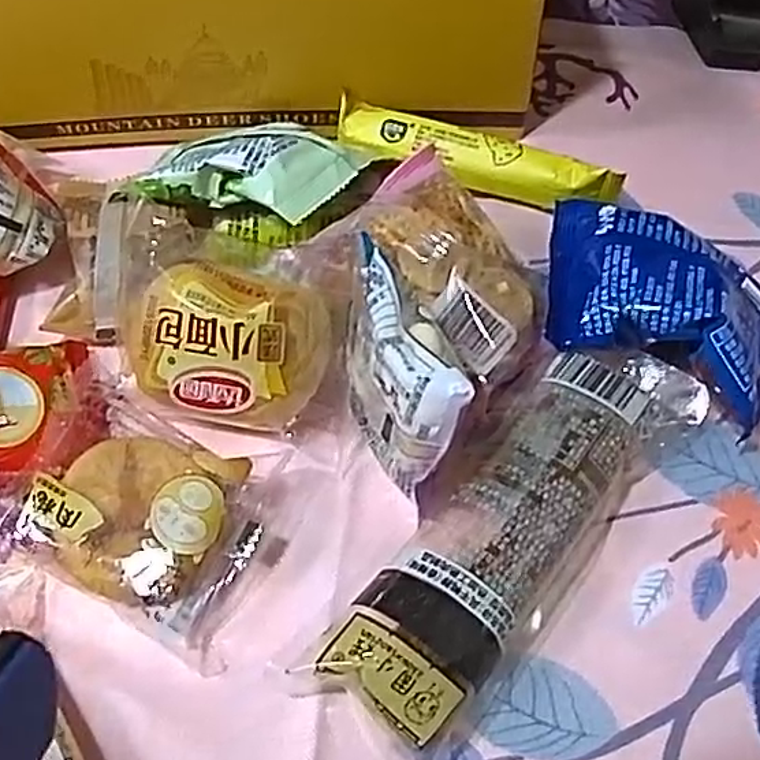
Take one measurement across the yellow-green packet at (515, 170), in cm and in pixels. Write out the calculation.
Physical span: about 13.0 cm
Endpoints: (340, 127), (618, 196)
Apparent span = sqrt((618 - 340)^2 + (196 - 127)^2) = 286 px
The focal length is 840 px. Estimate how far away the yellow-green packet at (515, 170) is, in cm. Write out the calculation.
Depth = focal length * physical span / apparent span = 840 * 13.0 / 286 = 38.2 cm
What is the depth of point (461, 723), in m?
0.239
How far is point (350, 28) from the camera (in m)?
0.348
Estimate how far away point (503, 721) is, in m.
0.240
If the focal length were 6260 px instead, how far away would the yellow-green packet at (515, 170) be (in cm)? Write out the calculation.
Depth = focal length * physical span / apparent span = 6260 * 13.0 / 286 = 284.5 cm
